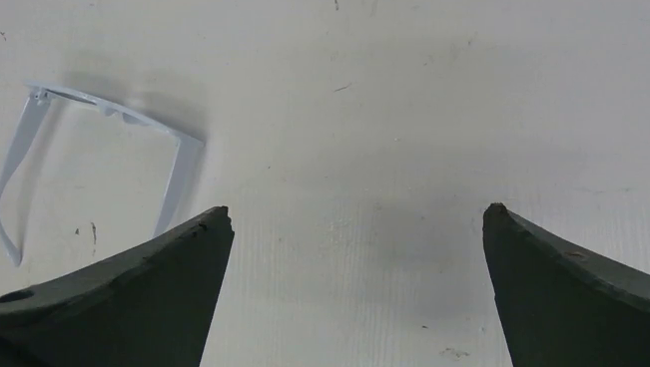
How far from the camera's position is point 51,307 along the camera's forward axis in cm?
6.7

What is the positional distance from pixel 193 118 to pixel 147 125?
4.1 centimetres

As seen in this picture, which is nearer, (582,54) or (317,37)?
(582,54)

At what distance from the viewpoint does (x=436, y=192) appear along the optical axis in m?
0.280

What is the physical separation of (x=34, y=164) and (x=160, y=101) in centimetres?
12.8

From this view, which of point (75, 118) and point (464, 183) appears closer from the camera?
point (464, 183)

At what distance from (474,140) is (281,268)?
0.160m

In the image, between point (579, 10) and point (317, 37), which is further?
point (317, 37)

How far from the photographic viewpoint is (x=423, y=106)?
289mm

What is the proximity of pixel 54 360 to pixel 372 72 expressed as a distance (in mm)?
268

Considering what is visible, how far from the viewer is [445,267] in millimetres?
274

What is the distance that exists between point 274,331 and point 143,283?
0.227 m

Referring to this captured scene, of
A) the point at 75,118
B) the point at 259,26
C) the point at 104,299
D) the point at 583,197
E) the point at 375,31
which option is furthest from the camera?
the point at 75,118

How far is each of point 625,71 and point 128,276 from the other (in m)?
0.296

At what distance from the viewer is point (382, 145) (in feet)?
0.965

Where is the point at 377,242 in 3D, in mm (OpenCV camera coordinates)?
(35, 40, 288)

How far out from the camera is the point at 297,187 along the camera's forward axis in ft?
1.014

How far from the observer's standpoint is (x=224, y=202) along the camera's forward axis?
32.4 centimetres

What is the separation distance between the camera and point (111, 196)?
353 mm

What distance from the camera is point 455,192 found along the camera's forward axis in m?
0.277

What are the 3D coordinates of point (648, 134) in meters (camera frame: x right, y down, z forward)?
(0.199, -0.030, 0.246)

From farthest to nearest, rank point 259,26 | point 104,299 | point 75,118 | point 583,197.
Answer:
point 75,118
point 259,26
point 583,197
point 104,299

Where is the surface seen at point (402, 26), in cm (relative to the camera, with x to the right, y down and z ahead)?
(5.5, -11.3, 29.9)
